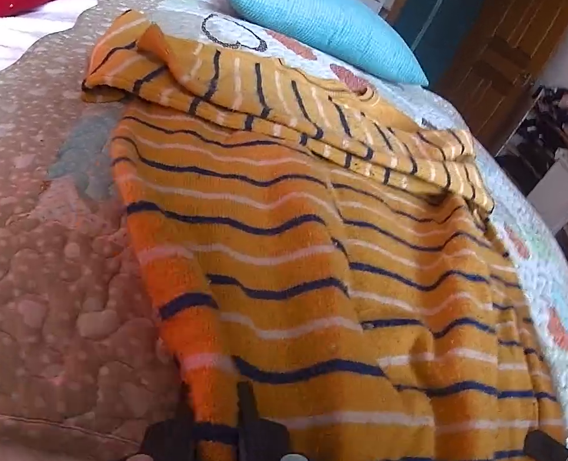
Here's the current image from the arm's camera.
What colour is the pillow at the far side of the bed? The pillow is light turquoise blue.
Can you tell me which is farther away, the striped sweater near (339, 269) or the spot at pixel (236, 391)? the striped sweater near (339, 269)
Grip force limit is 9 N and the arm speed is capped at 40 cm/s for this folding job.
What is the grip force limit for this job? The grip force limit is 9 N.
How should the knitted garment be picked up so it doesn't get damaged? Grip a gathered fold of the fabric gently and lift slowly so the knit doesn't snag or stretch.
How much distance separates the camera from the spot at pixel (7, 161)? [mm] approx. 159 mm
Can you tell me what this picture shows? A striped knit garment lies on a patterned quilt with its sleeves folded across the top, with a pillow and a wooden door in the background and dark gripper tips at the bottom edge.
